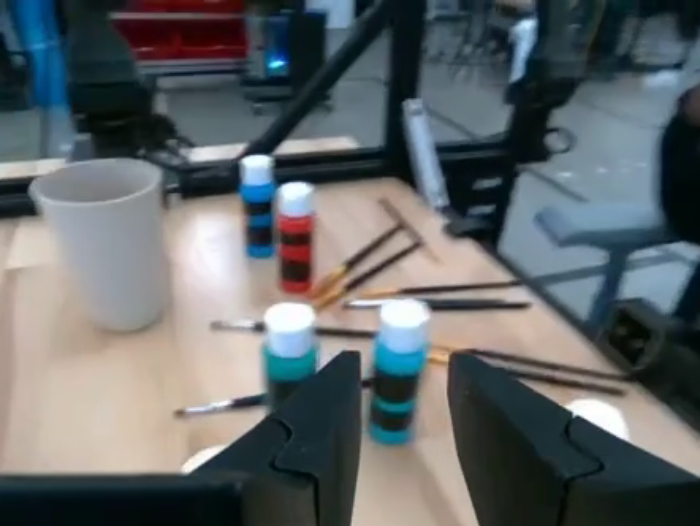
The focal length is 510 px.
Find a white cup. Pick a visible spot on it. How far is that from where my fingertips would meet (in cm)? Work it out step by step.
Where the fingertips would meet: pixel (408, 379), depth: about 11.0 cm
White cup: pixel (103, 238), depth: about 35.6 cm
Forward = object depth - fingertip depth = 35.6 - 11.0 = 24.6 cm
Right of the fingertips: about -18.9 cm
Down from the fingertips: about -5.5 cm
Total distance = sqrt(forward^2 + right^2 + down^2) = sqrt(24.6^2 + (-18.9)^2 + (-5.5)^2) = 31.5 cm
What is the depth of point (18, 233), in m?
0.540
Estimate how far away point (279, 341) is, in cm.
28.5
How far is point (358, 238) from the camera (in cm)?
57.7
